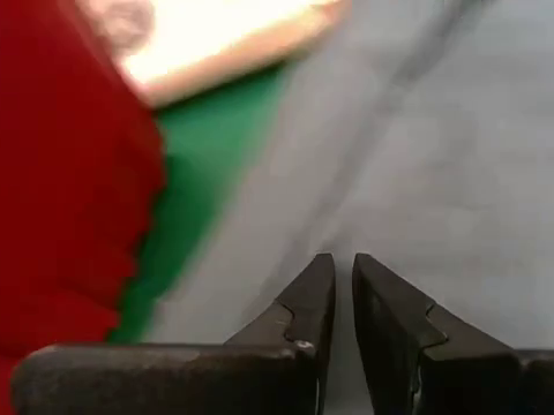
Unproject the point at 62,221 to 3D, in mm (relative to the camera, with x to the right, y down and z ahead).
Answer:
(-97, 7, 176)

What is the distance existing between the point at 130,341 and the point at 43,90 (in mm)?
141

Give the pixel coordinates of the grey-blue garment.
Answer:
(503,173)

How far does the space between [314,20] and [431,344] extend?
10.94 inches

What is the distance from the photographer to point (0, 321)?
0.148 metres

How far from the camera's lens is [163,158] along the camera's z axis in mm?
272

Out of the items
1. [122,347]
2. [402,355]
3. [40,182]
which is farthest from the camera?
[40,182]

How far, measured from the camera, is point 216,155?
0.275 m

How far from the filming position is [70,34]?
17.6 cm

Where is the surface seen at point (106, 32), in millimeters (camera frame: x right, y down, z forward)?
(-142, -146, 321)

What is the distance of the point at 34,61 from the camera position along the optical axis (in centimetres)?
15.5

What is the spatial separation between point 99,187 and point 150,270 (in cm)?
6.6

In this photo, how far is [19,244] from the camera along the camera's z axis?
0.503ft

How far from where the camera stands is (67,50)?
0.568ft

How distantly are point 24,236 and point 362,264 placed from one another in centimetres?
13.7

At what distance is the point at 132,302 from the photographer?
0.764 feet

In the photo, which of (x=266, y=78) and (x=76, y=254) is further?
(x=266, y=78)

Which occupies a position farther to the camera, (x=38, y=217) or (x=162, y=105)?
(x=162, y=105)
